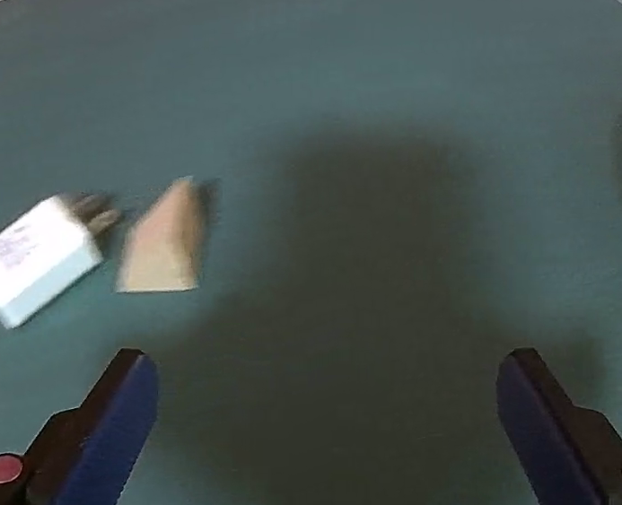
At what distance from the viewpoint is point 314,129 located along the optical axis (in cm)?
24.6

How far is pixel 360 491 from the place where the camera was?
14.6 cm

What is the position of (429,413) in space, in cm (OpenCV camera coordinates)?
(3.5, 4.9, 16.0)

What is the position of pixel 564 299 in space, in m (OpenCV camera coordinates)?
(0.090, 0.018, 0.182)

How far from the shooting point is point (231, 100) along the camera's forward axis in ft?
0.862

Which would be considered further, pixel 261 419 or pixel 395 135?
pixel 395 135

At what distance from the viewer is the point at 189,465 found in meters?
0.152

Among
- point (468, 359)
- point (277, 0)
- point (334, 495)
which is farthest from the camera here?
point (277, 0)

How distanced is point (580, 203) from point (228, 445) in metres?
0.166

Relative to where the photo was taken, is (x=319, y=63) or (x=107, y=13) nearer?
(x=319, y=63)

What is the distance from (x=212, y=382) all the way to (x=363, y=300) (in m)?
0.057

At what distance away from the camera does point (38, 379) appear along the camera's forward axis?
17.0 cm

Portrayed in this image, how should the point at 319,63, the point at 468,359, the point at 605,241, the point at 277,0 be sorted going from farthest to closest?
the point at 277,0, the point at 319,63, the point at 605,241, the point at 468,359

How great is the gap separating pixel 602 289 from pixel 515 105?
4.43 inches

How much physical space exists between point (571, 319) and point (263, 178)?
0.133 meters

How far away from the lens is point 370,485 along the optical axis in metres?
0.147

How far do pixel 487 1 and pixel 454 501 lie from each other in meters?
0.313

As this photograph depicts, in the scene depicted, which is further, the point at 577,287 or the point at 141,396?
the point at 577,287

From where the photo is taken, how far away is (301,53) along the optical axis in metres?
0.289

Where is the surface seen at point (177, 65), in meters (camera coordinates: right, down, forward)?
(-0.075, -0.102, 0.287)

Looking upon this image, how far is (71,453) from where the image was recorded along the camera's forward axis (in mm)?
78

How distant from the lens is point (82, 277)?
7.74 inches

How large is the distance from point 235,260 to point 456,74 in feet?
0.518
